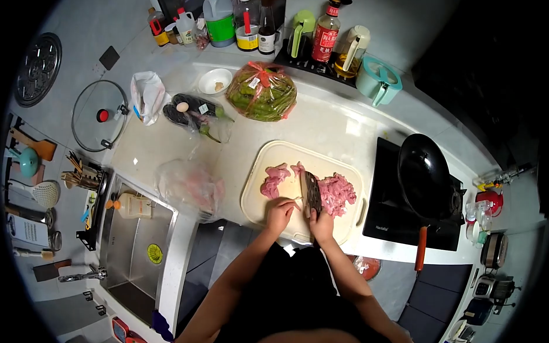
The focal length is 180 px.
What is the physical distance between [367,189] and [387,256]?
30.8cm

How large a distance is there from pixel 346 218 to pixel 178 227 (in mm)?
622

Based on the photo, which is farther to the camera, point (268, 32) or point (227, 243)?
point (227, 243)

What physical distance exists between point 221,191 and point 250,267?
0.301m

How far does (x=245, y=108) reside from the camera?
64.8 centimetres

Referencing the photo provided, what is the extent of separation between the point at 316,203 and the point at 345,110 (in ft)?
1.531

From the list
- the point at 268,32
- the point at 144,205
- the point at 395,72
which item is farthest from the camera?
the point at 144,205

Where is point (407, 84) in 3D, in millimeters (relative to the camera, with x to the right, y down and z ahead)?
(510, -338, 492)

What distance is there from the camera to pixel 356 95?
62.8cm

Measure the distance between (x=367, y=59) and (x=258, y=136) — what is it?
0.494 meters

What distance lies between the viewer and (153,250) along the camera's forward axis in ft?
2.548

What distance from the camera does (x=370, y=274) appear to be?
1064mm

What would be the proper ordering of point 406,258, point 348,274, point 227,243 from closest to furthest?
point 348,274, point 406,258, point 227,243

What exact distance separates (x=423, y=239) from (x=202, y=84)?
1.067 metres

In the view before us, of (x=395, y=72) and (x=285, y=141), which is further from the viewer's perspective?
(x=285, y=141)

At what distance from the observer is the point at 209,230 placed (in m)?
1.447

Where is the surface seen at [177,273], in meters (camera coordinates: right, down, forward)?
(-0.384, 0.402, 0.549)

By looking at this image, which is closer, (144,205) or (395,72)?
(395,72)

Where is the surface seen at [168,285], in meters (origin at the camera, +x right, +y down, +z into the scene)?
(-0.437, 0.467, 0.530)

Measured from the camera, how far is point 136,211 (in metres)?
0.675

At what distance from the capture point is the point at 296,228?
0.588 meters

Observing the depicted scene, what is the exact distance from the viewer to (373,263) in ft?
3.544

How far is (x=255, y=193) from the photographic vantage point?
2.019ft
